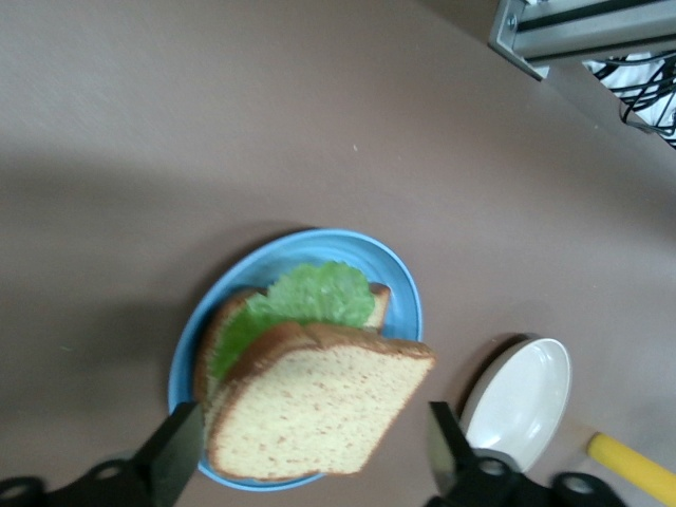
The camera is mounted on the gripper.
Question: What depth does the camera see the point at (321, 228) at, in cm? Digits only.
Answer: 29.9

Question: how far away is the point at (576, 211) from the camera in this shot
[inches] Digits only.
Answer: 19.1

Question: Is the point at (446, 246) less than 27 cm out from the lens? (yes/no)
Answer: No

